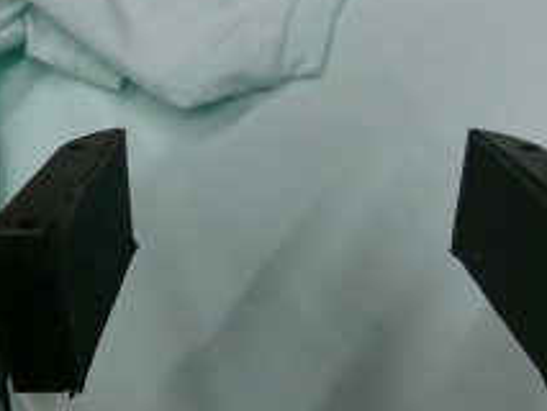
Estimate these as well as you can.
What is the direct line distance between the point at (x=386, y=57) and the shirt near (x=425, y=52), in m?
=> 0.011 m
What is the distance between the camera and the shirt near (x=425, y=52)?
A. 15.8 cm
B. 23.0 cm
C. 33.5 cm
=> A. 15.8 cm
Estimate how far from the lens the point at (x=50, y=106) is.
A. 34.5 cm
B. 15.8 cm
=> B. 15.8 cm
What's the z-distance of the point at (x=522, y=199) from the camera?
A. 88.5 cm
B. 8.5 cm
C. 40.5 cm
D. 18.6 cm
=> B. 8.5 cm
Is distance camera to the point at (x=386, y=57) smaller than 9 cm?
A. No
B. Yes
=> A. No
